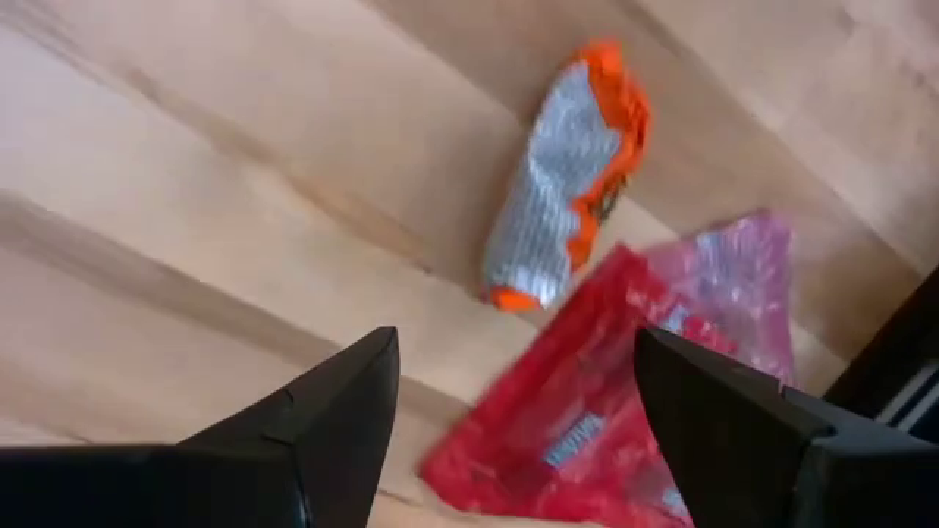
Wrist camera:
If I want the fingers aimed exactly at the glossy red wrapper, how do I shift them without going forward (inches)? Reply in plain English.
1.2 inches to the right and 2.0 inches down to line up with the glossy red wrapper.
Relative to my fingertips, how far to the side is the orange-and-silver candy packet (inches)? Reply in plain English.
That's 0.5 inches to the right.
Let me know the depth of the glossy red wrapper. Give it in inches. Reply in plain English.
I'd estimate 6.5 inches.
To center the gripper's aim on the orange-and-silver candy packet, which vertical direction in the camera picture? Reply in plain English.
Up, in its own frame.
